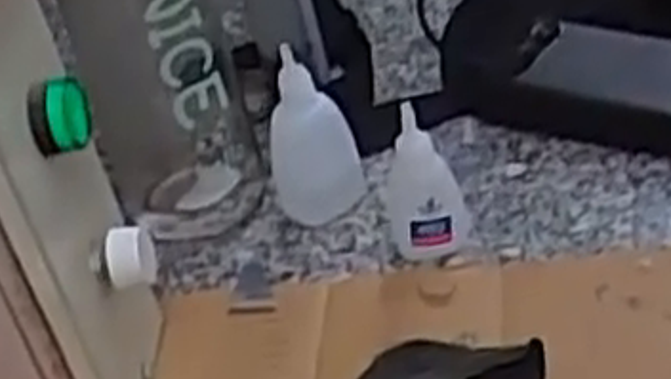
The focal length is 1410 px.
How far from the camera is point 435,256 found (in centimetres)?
64.3

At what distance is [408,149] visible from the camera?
62.2 cm

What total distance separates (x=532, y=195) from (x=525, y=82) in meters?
0.062

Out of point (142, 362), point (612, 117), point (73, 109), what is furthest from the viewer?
point (612, 117)

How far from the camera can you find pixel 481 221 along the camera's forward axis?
662mm

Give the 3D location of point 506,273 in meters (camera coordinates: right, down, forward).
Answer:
(0.076, 0.037, 0.625)

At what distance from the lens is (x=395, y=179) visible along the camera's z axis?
0.630 metres

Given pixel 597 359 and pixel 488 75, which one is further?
pixel 488 75

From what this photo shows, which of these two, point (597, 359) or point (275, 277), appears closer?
point (597, 359)

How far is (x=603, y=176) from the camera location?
666mm

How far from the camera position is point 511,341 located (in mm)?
575

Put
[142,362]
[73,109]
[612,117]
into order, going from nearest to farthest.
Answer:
[73,109]
[142,362]
[612,117]

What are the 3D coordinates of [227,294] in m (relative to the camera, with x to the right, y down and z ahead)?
(-0.049, 0.048, 0.647)

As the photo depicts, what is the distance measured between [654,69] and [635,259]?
11.5 cm

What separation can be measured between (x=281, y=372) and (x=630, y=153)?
20.2 centimetres

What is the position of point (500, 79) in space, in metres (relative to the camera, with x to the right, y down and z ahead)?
(0.083, -0.056, 0.709)

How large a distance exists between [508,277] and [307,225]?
0.110 metres

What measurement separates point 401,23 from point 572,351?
31.3cm

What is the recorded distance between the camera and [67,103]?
20.54 inches

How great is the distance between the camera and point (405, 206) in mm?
634

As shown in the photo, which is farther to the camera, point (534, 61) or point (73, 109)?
point (534, 61)

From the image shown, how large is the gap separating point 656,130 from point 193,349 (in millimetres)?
238

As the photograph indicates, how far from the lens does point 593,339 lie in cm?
56.8
